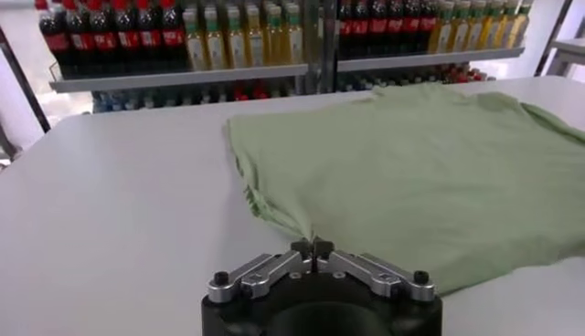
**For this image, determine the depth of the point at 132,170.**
Depth: 43.2 centimetres.

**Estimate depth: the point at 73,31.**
94.9 centimetres.

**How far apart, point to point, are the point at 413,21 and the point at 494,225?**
approx 109.3 centimetres

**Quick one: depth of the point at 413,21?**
Maybe 116.7 centimetres.

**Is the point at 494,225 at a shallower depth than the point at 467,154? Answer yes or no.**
Yes

